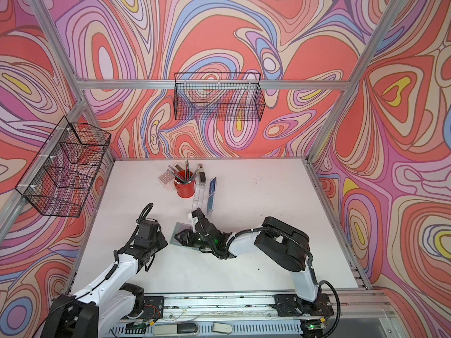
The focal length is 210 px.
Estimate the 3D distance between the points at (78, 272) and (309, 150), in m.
1.332
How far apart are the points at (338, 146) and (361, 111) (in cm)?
21.3
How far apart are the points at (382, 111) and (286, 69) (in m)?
0.404
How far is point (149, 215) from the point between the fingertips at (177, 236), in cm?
18.3
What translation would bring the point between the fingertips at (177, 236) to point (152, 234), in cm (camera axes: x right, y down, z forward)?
-6.0, -6.0, -19.5
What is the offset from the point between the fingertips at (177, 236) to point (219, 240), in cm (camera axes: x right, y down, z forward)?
17.1, -2.5, -13.9
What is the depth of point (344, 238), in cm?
97.1
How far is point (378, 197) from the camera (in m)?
0.789
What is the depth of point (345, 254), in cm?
90.0
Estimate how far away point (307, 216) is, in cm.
100.0
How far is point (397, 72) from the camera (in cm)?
73.5
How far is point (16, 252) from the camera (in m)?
0.624
